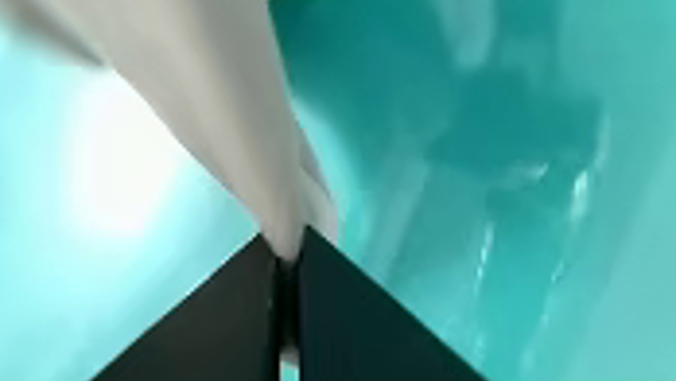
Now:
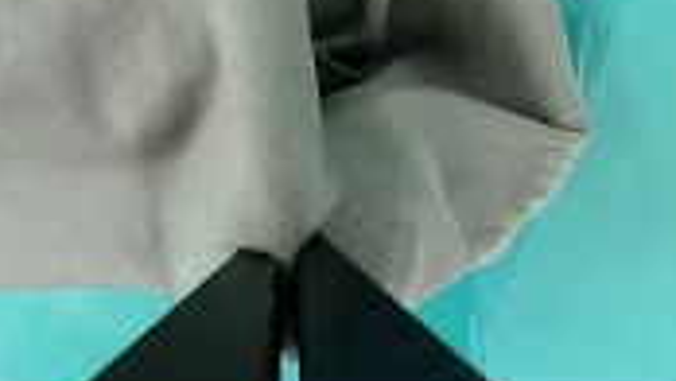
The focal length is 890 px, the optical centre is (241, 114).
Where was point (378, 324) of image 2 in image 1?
on the gripper
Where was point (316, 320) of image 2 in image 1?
on the gripper
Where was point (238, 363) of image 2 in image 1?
on the gripper
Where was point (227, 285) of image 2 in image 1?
on the gripper
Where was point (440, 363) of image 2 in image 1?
on the gripper
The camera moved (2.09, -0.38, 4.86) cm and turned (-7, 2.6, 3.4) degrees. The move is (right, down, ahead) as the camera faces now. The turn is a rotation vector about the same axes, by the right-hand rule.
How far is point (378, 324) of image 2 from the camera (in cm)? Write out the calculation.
In image 1: it moves with the camera, so can't triangulate
Estimated depth ≈ 12.1 cm
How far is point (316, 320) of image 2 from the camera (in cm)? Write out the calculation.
In image 1: it moves with the camera, so can't triangulate
Estimated depth ≈ 12.5 cm
